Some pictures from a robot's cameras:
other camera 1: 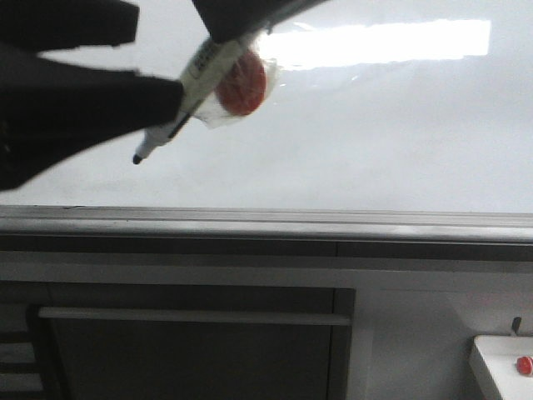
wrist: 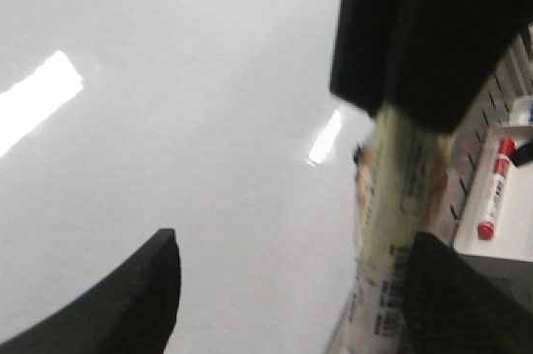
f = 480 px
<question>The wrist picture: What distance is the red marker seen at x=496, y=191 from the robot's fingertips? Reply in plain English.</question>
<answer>roughly 44.2 cm</answer>
